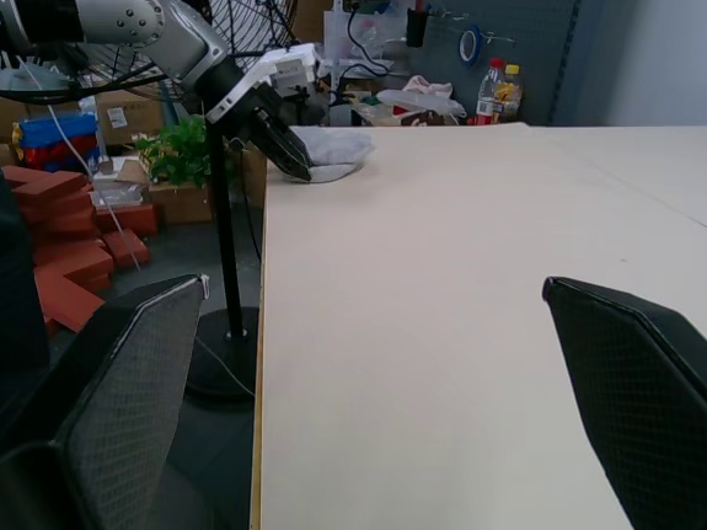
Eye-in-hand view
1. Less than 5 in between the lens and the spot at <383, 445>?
nope
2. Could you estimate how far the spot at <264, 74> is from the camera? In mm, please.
438 mm
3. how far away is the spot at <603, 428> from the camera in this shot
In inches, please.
3.3 in
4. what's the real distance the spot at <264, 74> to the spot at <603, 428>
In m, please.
0.427 m
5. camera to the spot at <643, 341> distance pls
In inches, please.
2.8 in
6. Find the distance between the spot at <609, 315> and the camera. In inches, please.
3.2 in
